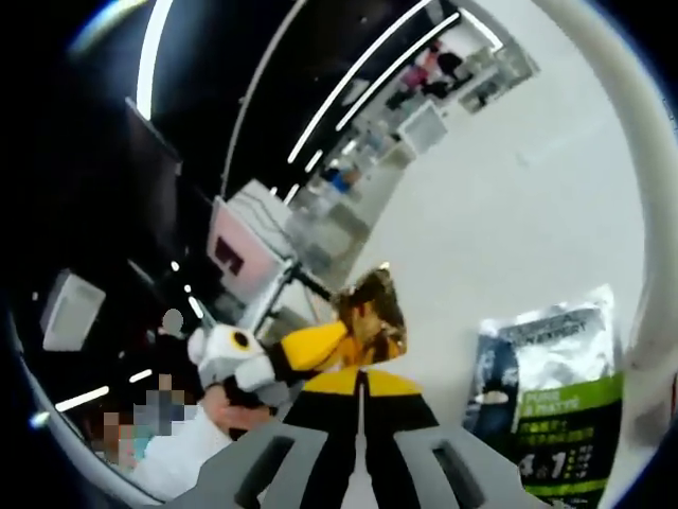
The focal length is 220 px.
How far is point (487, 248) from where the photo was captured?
222 millimetres

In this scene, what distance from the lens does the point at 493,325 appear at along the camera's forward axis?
156 millimetres

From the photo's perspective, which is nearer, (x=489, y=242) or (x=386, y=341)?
(x=386, y=341)

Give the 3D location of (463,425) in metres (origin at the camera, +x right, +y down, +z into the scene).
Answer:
(0.078, 0.114, 0.116)

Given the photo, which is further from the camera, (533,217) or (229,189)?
(229,189)

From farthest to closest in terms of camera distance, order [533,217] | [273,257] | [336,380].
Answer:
[273,257] → [533,217] → [336,380]

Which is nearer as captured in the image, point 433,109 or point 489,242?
point 489,242

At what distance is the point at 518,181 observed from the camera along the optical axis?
23.3cm

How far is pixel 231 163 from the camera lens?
3042 millimetres

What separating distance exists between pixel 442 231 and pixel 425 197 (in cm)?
19.0

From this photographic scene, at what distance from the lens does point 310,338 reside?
155 mm

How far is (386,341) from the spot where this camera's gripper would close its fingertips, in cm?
1.5

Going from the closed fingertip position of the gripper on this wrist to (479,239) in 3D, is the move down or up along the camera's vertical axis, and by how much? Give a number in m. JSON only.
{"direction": "up", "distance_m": 0.087}

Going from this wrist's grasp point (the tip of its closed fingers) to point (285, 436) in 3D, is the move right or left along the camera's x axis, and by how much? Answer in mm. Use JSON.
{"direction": "left", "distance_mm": 31}

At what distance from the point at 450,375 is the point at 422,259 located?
198 mm

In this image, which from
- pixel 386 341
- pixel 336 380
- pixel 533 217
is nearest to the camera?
pixel 336 380

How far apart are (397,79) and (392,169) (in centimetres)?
254.8

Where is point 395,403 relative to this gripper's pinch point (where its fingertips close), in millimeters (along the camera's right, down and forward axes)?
(5, -1, -52)

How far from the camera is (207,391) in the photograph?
0.17 m

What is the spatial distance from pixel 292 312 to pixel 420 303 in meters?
1.70

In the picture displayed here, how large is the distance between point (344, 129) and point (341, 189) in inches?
72.67

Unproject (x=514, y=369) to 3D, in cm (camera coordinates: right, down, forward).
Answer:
(11.1, 7.2, 11.4)

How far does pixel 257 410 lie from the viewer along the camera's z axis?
0.17m

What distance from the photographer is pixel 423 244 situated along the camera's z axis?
14.03 inches

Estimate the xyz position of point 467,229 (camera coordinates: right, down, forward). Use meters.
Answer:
(0.156, -0.048, 0.276)

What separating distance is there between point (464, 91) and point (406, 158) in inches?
40.60

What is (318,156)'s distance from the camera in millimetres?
4037
